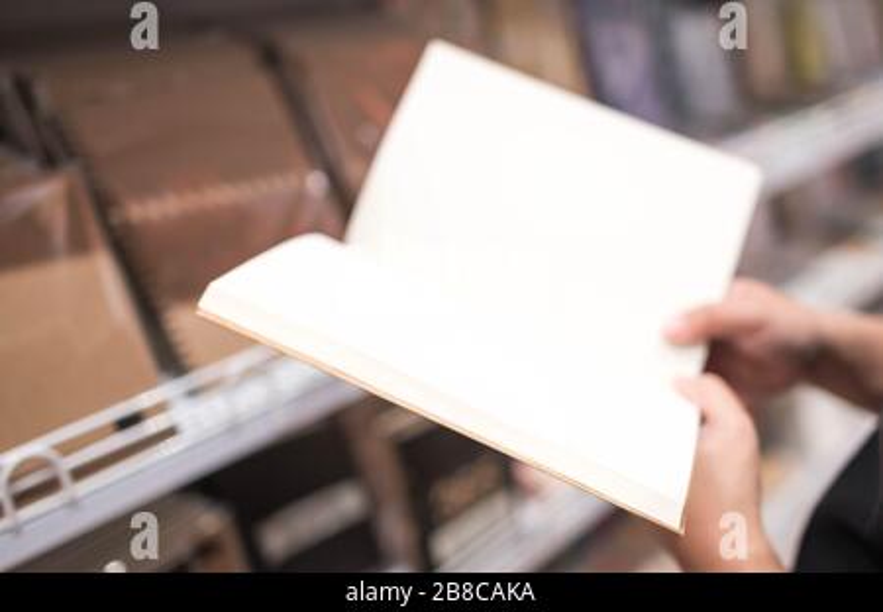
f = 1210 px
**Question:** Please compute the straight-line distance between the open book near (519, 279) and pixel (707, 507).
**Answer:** approx. 150 millimeters

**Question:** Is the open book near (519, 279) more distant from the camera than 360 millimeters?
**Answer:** yes

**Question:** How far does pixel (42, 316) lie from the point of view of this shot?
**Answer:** approx. 631 millimeters

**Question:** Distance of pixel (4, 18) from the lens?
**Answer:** approx. 734 millimeters

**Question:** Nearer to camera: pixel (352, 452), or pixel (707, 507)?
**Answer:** pixel (707, 507)

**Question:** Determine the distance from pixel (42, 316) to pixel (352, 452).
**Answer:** approx. 285 millimeters

